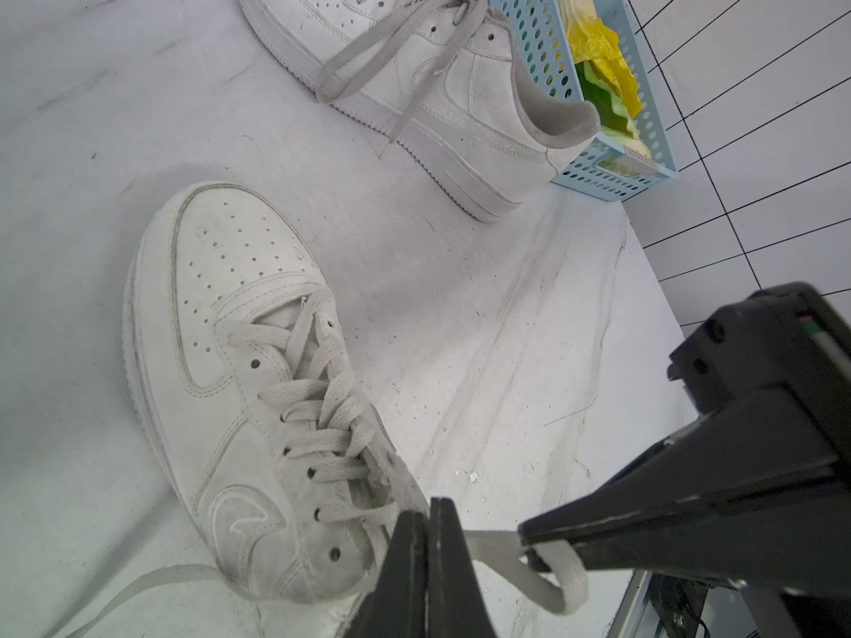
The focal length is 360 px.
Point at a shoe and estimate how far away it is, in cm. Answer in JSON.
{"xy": [290, 479], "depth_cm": 13.1}
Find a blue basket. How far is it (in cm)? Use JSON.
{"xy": [609, 171], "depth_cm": 41.0}
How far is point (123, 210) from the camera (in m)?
0.19
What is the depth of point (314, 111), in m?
0.27
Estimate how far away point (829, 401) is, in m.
0.09
